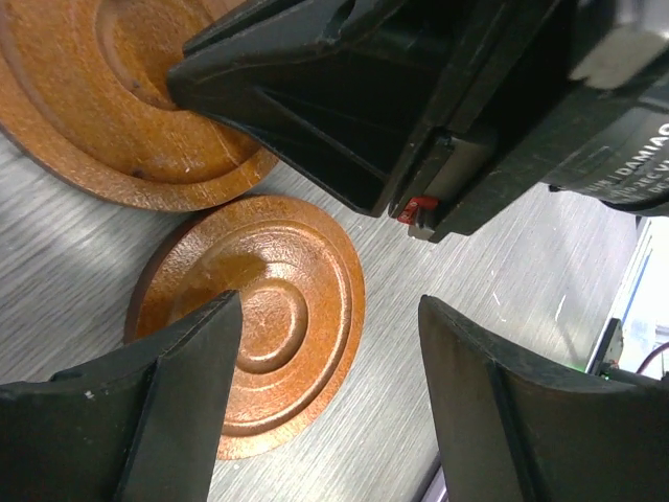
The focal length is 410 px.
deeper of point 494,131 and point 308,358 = point 308,358
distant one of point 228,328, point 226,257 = point 226,257
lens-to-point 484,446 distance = 0.083 m
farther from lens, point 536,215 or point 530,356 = point 536,215
